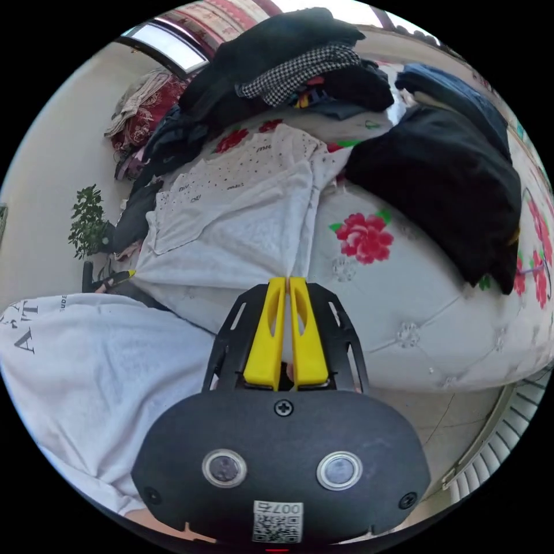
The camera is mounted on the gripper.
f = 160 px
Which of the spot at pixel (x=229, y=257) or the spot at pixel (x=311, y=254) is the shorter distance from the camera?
I'd say the spot at pixel (x=311, y=254).

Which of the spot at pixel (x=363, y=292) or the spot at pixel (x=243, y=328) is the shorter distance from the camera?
I'd say the spot at pixel (x=243, y=328).

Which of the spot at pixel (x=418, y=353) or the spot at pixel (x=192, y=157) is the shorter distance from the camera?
I'd say the spot at pixel (x=418, y=353).

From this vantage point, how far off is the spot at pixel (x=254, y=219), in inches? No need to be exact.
Depth: 12 inches.

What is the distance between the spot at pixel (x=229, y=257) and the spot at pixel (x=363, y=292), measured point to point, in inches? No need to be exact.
About 9 inches, straight-line.

